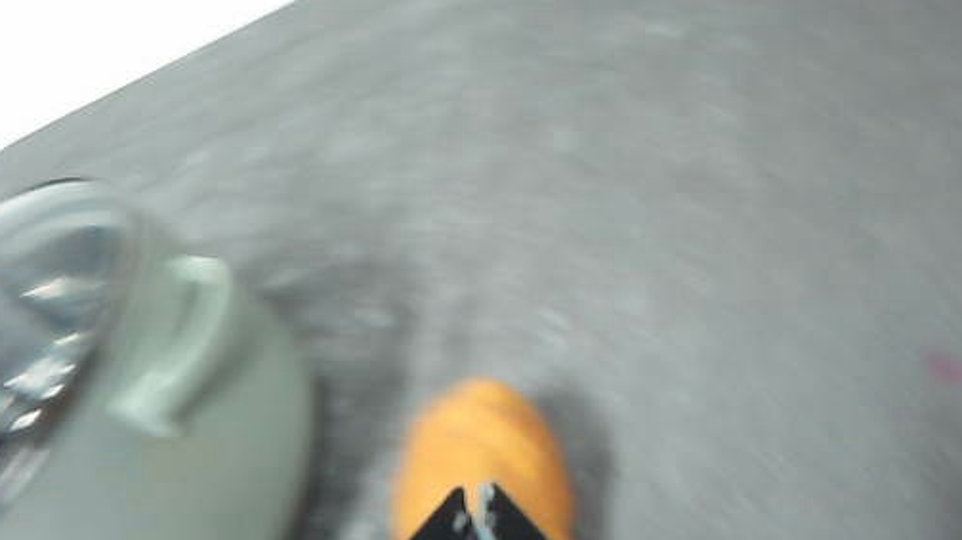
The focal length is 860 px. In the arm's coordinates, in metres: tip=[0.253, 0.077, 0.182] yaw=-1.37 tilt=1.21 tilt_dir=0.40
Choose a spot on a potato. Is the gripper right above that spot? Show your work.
Potato: at (481, 455)
Where the gripper would land: below the picture
Error right in the picture ~ -0.057 m
Error up in the picture ~ 0.108 m
Picture right, in the arm's axes = (cos(yaw), sin(yaw)) = (cos(-1.37), sin(-1.37)) = (0.199, -0.980)
Picture up, in the arm's axes = (-sin(yaw), cos(yaw)) = (0.980, 0.199)
Move = error right * picture right + error up * picture up = -0.057 * (0.199, -0.980) + 0.108 * (0.980, 0.199) = (0.094, 0.077) m
Target = tip + move = (0.253, 0.077) + (0.094, 0.077) = (0.347, 0.154) m
Distance to move = sqrt(0.094**2 + 0.077**2) = 0.122 m
Lined up (within 0.02 m)? 0.122 >= 0.02, so no
